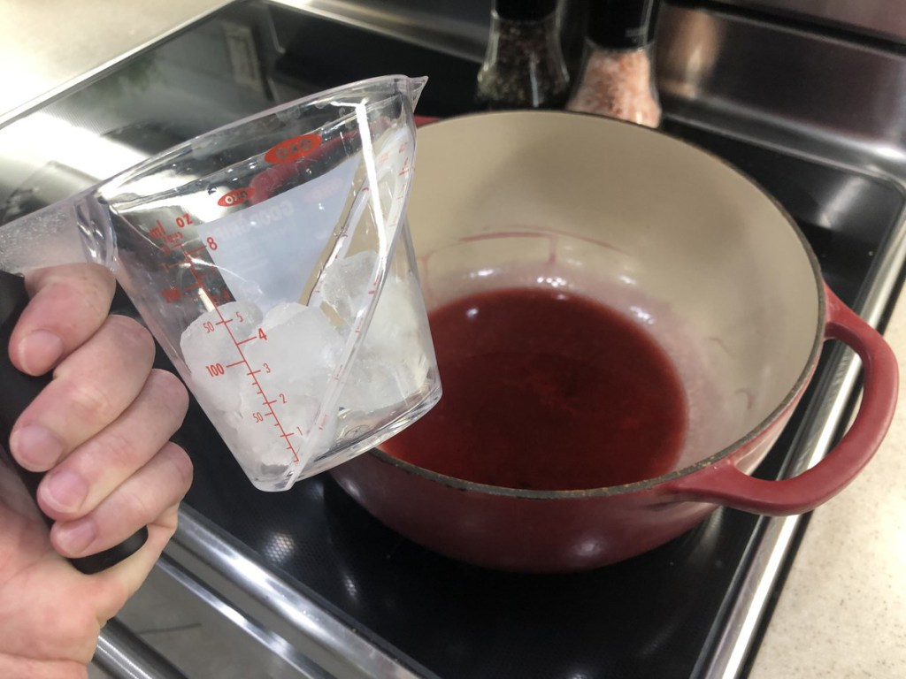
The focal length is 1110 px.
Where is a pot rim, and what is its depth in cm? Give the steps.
Position in the image: (694, 465)
Endpoints: (517, 494), (778, 201)
Span in the image = sqrt((778 - 517)^2 + (494 - 201)^2) = 392 px
Actual span ≈ 20.0 cm
Depth = focal length * actual span / span in the image = 1110 * 20.0 / 392 = 56.6 cm
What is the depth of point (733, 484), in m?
0.563
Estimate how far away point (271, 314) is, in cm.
50.4
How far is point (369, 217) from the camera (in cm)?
51.5
